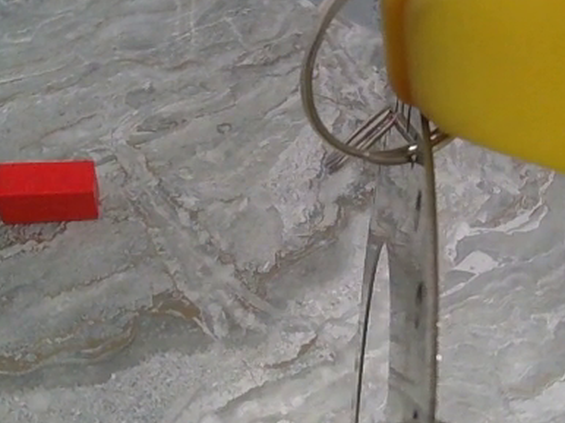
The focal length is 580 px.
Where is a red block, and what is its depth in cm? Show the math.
Position in the image: (35, 192)
Opposite edges: (44, 163), (46, 222)
Apparent size = √((46 - 44)² + (222 - 163)²) = 59 px
Actual size ≈ 3.9 cm
Distance from the camera = focal length · actual size / apparent size = 580 · 3.9 / 59 = 38.3 cm
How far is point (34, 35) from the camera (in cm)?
51.1
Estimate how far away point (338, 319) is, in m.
0.39
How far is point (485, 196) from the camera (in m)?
0.49
